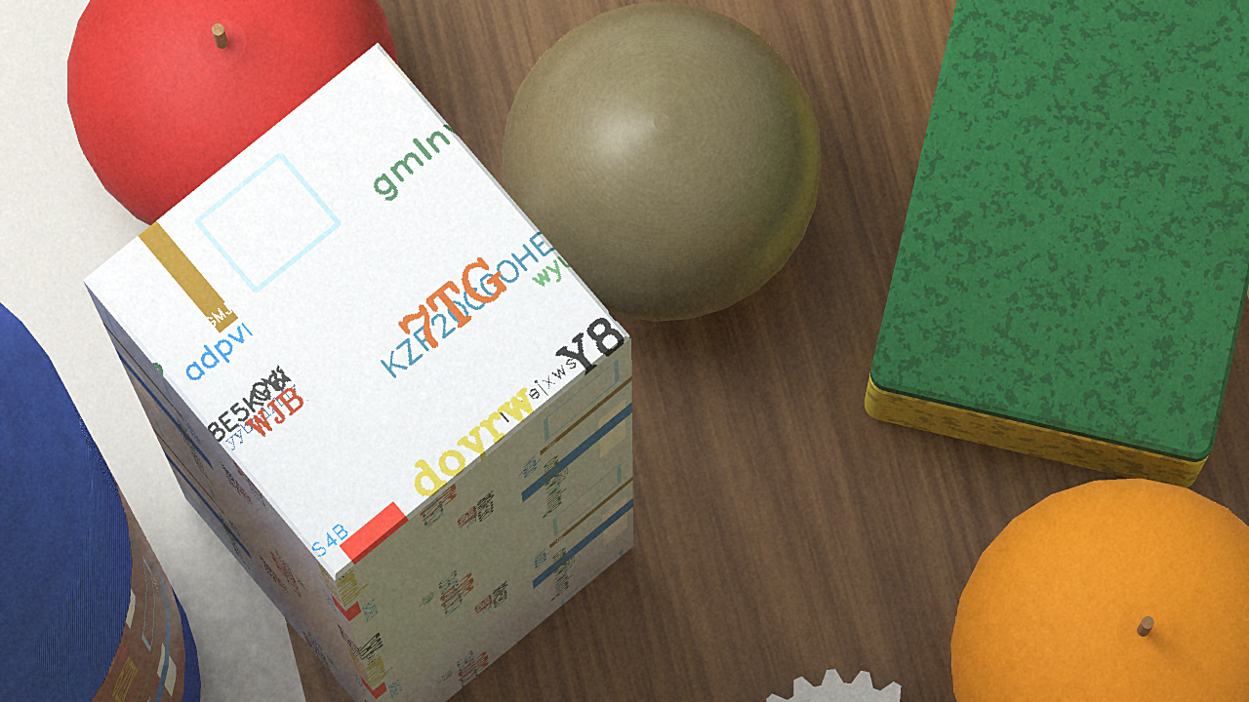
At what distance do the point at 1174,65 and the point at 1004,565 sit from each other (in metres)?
0.12

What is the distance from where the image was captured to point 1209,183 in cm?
110.4

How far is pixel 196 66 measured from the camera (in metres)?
1.08

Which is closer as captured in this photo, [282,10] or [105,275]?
[105,275]

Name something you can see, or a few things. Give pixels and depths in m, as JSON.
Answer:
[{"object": "ball", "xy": [664, 158], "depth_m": 1.076}]

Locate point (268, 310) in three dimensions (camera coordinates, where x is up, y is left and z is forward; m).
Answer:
(0.007, 0.061, 0.919)

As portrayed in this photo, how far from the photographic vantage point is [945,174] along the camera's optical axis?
1.10 m

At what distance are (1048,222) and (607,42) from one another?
3.90 inches

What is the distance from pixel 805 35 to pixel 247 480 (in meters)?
0.27

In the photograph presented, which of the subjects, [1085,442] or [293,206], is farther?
[1085,442]

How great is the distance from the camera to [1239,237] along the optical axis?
1.10m

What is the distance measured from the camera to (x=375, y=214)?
923mm

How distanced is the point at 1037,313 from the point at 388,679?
160mm

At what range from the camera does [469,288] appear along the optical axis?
0.92 meters

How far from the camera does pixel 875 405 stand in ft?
3.66

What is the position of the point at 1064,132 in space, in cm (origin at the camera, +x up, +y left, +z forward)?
(4.5, -9.1, 110.6)

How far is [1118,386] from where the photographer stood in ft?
3.59

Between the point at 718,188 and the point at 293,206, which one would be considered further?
the point at 718,188
